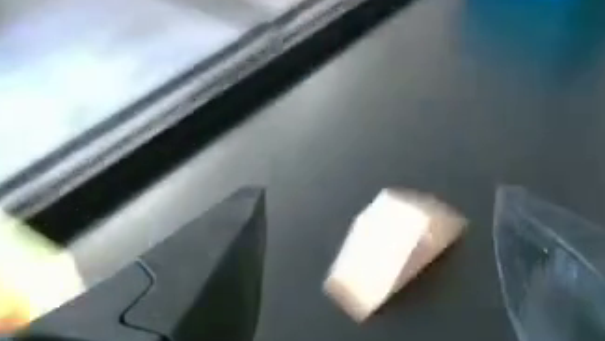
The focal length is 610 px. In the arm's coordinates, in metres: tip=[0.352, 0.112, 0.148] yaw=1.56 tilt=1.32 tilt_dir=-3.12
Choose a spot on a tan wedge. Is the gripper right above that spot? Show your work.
Tan wedge: at (391, 250)
Where the gripper would land: below the picture
Offset right in the picture ≈ 0.000 m
Offset up in the picture ≈ 0.110 m
Picture right, in the arm's axes = (cos(yaw), sin(yaw)) = (cos(1.56), sin(1.56)) = (0.011, 1.000)
Picture up, in the arm's axes = (-sin(yaw), cos(yaw)) = (-1.000, 0.011)
Move = offset right · picture right + offset up · picture up = 0.000 · (0.011, 1.000) + 0.110 · (-1.000, 0.011) = (-0.110, 0.001) m
Target = tip + move = (0.352, 0.112) + (-0.110, 0.001) = (0.242, 0.113) m
Distance to move = √((-0.110)² + 0.001²) = 0.110 m
Lined up (within 0.02 m)? 0.110 ≥ 0.02, so no
